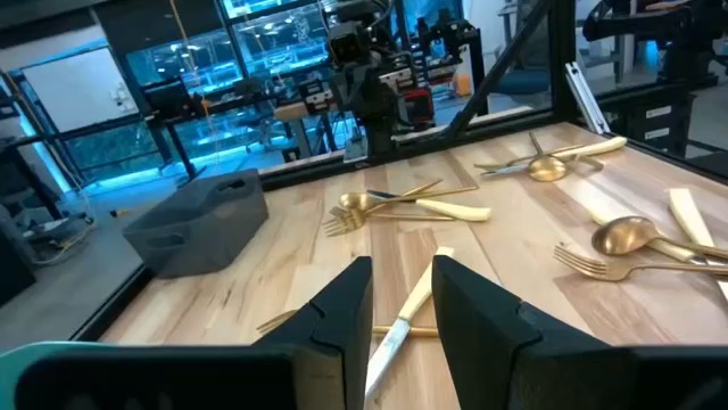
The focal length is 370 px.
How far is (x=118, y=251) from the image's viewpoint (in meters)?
2.883

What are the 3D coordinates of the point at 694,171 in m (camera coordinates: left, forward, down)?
(-0.394, 0.440, -0.045)

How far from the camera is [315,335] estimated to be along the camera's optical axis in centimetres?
6.2

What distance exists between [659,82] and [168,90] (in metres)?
3.907

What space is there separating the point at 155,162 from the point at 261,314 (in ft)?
14.247

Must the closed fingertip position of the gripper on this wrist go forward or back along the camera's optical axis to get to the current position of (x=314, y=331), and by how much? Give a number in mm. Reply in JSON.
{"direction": "back", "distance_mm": 47}

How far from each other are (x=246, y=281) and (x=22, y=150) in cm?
437.7

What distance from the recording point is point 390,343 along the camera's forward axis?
0.956 ft

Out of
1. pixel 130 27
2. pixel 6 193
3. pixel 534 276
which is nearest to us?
pixel 534 276

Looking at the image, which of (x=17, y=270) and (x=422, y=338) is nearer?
(x=422, y=338)

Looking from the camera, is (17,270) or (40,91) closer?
(17,270)

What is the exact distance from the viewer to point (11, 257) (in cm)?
263.0

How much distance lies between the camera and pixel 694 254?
31.2 centimetres

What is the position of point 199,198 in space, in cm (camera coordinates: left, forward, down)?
(29.9, 65.5, -1.8)

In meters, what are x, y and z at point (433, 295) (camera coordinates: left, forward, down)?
(-0.018, 0.103, 0.024)

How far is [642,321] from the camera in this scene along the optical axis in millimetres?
269

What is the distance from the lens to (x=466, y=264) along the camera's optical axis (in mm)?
382

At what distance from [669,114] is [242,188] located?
2.677 ft

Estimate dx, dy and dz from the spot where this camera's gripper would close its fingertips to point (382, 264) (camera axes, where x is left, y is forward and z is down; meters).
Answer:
(-0.007, 0.310, 0.045)

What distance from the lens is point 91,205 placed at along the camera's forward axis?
3989 millimetres

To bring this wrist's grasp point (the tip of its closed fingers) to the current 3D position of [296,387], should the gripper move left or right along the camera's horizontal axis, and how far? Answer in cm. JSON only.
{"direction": "left", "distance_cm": 1.7}

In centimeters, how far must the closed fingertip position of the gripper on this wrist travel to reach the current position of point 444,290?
2.0

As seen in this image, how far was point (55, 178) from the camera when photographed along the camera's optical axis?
375.1 cm

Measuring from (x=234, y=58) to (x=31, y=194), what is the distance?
2.239 m

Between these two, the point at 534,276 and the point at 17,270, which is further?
the point at 17,270

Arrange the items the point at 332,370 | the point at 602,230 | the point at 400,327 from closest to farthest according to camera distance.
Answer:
1. the point at 332,370
2. the point at 400,327
3. the point at 602,230

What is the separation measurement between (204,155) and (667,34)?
4068 mm
